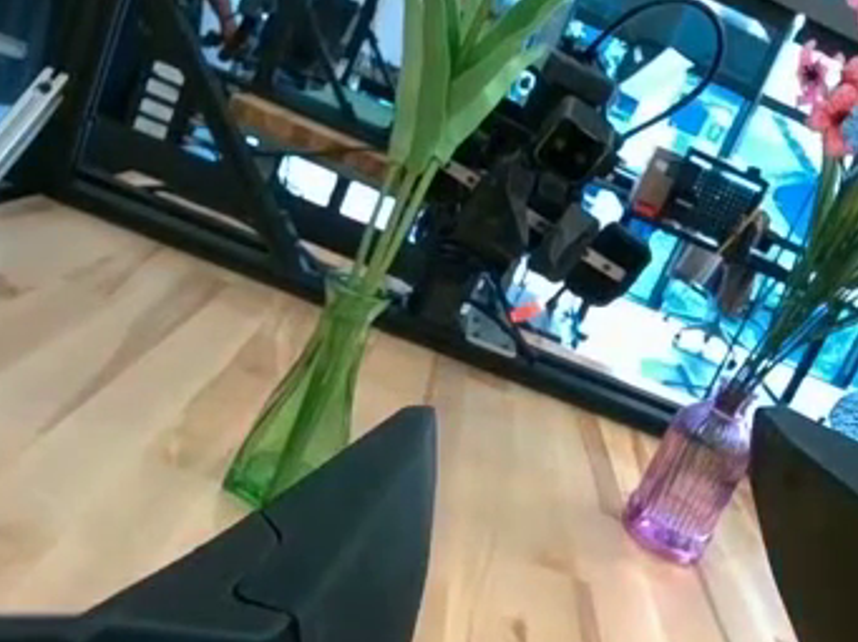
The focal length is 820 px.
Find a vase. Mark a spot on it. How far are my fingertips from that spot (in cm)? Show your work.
Where the fingertips would meet: at (615, 448), depth ≈ 10.9 cm
Vase: at (298, 434), depth ≈ 43.5 cm
Forward = object depth - fingertip depth = 43.5 - 10.9 = 32.6 cm
Right of the fingertips ≈ -13.7 cm
Down from the fingertips ≈ 4.8 cm
Straight-line distance = sqrt(forward^2 + right^2 + down^2) = sqrt(32.6^2 + (-13.7)^2 + 4.8^2) = 35.7 cm
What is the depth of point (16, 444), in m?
0.379
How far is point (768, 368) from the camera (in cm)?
54.3
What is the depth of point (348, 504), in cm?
7.6
